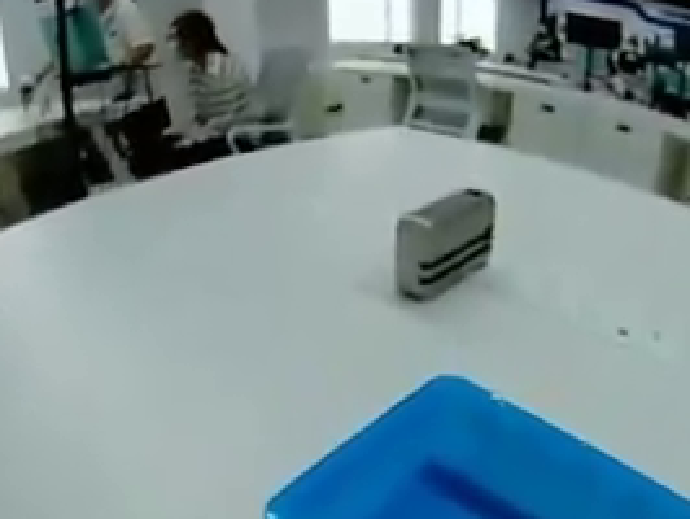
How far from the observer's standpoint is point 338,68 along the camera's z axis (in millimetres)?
3355

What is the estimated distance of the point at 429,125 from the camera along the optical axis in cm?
296.6

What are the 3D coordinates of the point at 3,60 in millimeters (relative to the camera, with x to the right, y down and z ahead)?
(-2566, -1752, 3549)

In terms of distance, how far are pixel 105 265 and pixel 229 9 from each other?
375.9 cm

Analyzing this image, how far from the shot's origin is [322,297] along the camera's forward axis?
437mm

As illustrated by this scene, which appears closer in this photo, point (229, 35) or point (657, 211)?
point (657, 211)

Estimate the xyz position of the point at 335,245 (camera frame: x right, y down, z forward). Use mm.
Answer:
(-9, -14, 535)

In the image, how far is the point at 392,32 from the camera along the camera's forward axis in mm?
5975

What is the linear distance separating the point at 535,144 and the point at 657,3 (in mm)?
4334

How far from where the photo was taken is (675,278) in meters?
0.52

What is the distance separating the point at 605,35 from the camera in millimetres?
4550

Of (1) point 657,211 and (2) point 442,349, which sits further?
(1) point 657,211

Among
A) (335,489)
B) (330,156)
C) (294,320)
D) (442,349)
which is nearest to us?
(335,489)

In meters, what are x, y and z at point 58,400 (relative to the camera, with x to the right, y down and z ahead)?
(-0.184, 0.083, 0.309)

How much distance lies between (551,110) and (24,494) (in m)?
2.67

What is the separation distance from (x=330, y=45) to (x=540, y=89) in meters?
3.15

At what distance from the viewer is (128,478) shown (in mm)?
251

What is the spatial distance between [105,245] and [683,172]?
2964mm

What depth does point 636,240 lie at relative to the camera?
61.3 cm

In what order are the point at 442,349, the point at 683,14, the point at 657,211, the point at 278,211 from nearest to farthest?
1. the point at 442,349
2. the point at 278,211
3. the point at 657,211
4. the point at 683,14

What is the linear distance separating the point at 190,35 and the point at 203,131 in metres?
0.43

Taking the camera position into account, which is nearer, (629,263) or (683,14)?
(629,263)

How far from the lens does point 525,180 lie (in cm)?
81.7
